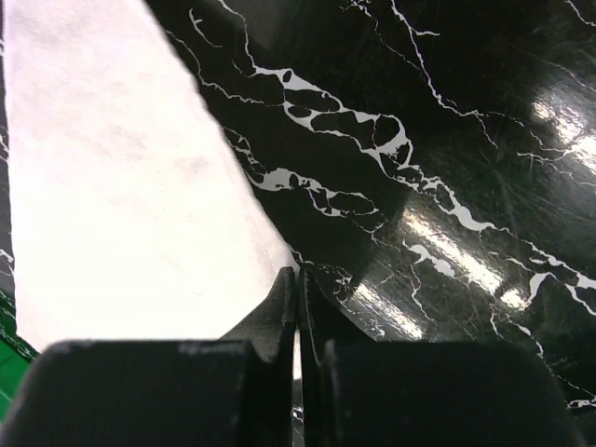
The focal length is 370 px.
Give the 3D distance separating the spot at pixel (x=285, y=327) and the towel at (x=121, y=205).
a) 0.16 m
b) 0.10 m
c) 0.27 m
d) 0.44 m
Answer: c)
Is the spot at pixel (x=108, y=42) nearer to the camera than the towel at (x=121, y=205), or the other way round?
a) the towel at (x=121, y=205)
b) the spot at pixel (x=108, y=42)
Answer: b)
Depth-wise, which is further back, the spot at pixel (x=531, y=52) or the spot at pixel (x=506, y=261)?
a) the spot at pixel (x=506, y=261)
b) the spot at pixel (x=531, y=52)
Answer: a)
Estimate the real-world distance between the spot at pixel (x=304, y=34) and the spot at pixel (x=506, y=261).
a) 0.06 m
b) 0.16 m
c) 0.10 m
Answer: b)
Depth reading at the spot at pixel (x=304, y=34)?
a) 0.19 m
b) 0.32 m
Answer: a)
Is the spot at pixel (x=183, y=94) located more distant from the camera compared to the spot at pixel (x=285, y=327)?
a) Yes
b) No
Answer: a)
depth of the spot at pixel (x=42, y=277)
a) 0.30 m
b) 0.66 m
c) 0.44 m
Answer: c)
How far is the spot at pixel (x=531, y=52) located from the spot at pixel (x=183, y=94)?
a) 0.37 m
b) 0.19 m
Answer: b)
